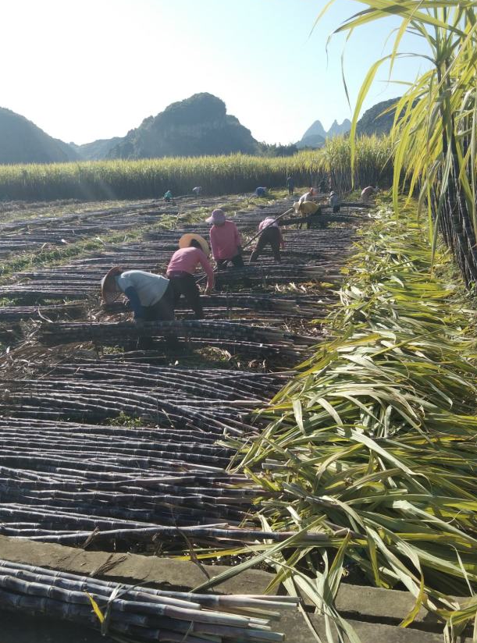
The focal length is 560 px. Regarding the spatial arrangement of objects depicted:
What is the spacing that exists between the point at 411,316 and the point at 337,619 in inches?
122

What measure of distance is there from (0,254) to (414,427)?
28.3ft

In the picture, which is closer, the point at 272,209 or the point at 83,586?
the point at 83,586

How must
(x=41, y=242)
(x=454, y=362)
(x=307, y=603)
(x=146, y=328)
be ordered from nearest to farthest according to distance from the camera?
(x=307, y=603) < (x=454, y=362) < (x=146, y=328) < (x=41, y=242)

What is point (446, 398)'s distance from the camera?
296cm

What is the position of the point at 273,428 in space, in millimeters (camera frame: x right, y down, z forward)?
(180, 545, 2854)

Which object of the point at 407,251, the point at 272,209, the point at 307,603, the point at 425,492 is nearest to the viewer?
the point at 307,603

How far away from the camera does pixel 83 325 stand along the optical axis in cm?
498

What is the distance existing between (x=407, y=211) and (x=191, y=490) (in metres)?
9.86

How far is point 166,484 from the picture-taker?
248 centimetres

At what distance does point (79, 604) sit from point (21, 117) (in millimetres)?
71375

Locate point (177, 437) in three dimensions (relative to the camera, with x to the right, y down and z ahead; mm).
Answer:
(-335, 638, 3067)

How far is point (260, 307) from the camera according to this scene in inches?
212

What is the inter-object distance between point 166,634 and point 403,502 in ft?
3.17

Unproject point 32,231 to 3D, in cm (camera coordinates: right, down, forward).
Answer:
(-440, -193, 1194)

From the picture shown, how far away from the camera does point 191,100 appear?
69074 millimetres

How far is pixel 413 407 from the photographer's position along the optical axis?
282 cm

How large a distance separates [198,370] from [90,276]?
12.5ft

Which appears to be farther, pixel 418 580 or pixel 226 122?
pixel 226 122

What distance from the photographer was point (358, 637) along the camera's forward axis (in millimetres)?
1574

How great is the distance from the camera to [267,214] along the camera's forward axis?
1284 centimetres

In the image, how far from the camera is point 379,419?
276 centimetres

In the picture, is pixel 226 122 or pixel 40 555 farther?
pixel 226 122
